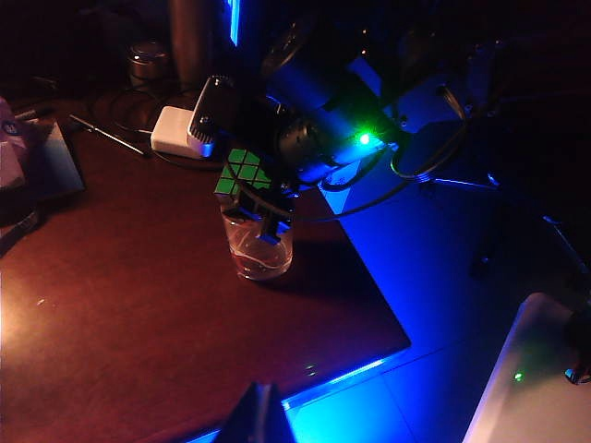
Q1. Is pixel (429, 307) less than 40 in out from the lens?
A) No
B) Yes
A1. A

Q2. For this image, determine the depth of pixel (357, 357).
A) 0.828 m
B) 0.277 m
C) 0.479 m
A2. C

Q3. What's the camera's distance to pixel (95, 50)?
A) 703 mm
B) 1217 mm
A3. A

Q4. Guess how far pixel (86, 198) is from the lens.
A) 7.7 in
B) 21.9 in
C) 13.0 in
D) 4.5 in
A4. B

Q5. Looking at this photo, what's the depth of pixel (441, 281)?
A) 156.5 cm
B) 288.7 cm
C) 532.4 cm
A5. A

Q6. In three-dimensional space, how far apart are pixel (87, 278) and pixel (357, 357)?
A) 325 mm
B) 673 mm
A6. A

